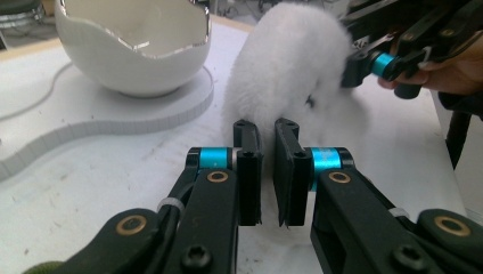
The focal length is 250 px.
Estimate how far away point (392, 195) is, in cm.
21.9
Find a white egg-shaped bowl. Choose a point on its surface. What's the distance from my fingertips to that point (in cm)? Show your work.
Where the fingertips would meet: at (262, 153), depth: about 11.4 cm
White egg-shaped bowl: at (153, 57), depth: about 20.3 cm
Ahead = object depth - fingertip depth = 20.3 - 11.4 = 8.9 cm
Right of the fingertips: about -8.2 cm
Down from the fingertips: about -7.3 cm
Straight-line distance = sqrt(ahead^2 + right^2 + down^2) = sqrt(8.9^2 + (-8.2)^2 + (-7.3)^2) = 14.1 cm
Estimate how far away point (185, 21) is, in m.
0.273
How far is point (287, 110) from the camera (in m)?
0.129
